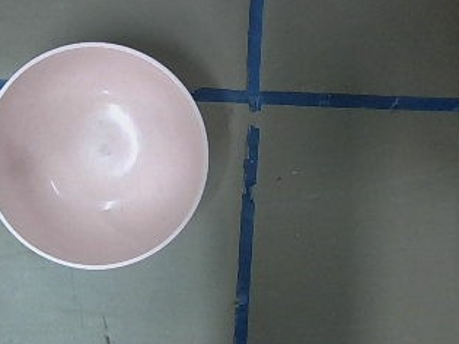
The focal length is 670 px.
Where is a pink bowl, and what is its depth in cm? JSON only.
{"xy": [93, 161], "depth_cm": 50.3}
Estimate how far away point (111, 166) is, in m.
0.50
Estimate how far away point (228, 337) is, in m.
0.52
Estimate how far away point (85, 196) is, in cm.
50.3
